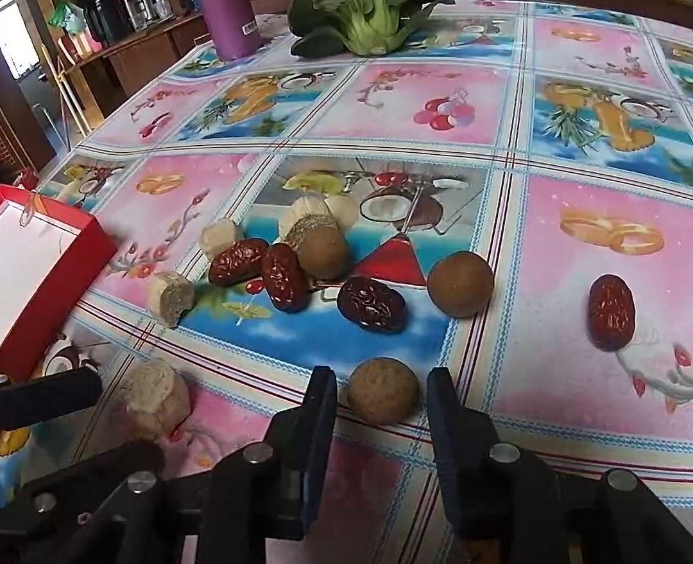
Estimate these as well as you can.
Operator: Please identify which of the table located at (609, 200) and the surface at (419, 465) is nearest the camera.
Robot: the surface at (419, 465)
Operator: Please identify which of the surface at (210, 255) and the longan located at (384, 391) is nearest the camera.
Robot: the longan located at (384, 391)
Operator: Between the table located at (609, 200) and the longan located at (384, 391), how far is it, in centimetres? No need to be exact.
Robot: 15 cm
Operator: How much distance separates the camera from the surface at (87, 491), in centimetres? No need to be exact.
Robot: 9 cm
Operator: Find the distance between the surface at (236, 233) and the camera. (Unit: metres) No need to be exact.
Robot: 0.18 m
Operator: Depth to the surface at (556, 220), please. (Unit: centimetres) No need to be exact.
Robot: 16 cm
